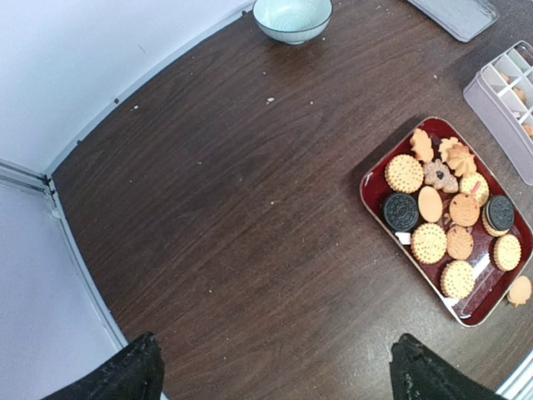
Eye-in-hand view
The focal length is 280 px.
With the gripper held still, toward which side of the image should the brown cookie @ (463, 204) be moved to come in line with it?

left

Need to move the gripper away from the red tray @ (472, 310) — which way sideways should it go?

left

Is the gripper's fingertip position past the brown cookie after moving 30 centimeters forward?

yes

